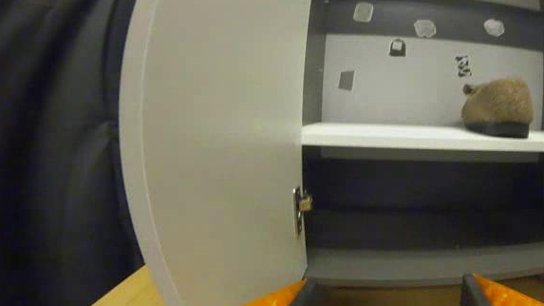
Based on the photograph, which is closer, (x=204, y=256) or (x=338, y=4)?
(x=204, y=256)

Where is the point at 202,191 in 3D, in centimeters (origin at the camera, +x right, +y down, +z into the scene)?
(-4.0, 2.4, 16.8)

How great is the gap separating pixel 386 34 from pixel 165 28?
1.872 ft

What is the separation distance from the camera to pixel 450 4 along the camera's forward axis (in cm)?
50.2

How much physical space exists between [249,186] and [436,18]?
0.578 metres

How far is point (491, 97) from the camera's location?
308 mm

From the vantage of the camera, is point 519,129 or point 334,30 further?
point 334,30

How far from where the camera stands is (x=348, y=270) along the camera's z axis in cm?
37.1

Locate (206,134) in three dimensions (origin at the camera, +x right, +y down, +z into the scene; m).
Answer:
(-0.038, -0.011, 0.171)

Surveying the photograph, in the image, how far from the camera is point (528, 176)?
1.592ft

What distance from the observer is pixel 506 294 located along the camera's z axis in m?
0.092

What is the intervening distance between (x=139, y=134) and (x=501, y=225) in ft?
1.847

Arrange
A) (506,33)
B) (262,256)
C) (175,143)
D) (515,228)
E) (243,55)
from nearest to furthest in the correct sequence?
(175,143) → (243,55) → (262,256) → (515,228) → (506,33)

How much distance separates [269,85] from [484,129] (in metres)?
0.285

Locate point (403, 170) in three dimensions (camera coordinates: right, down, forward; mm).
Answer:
(265, 43, 576)

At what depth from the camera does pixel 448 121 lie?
554 millimetres

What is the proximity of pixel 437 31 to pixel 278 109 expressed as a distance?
0.474 metres

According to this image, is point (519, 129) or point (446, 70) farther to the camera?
point (446, 70)

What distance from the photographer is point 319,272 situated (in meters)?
0.374

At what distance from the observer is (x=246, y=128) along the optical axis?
22.2cm

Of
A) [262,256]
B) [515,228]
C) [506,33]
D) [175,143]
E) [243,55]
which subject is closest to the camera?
[175,143]

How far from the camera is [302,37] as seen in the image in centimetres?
33.7

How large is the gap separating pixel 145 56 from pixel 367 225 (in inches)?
19.39
